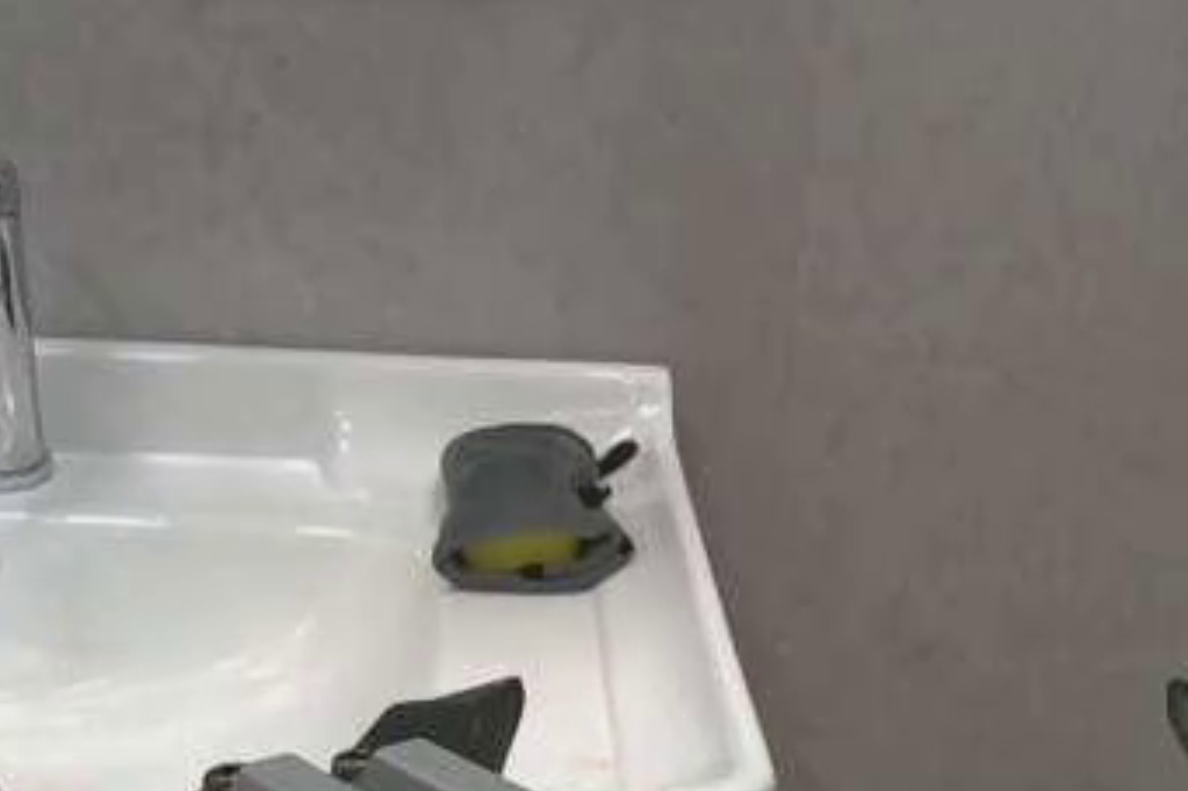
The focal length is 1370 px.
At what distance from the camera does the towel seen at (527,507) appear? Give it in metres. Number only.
0.742
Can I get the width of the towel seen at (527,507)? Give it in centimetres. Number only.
9.6
